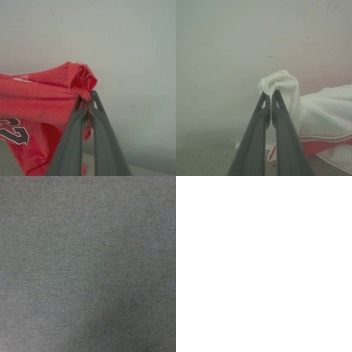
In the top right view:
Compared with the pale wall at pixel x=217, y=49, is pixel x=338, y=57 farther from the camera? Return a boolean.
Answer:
False
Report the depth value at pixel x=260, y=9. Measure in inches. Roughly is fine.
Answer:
9
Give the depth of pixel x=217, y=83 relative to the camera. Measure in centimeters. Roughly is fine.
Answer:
35
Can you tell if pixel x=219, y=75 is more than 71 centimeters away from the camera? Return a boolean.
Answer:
False
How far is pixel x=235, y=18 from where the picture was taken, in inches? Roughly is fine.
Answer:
10
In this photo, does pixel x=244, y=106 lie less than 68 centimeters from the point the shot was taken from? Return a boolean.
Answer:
True
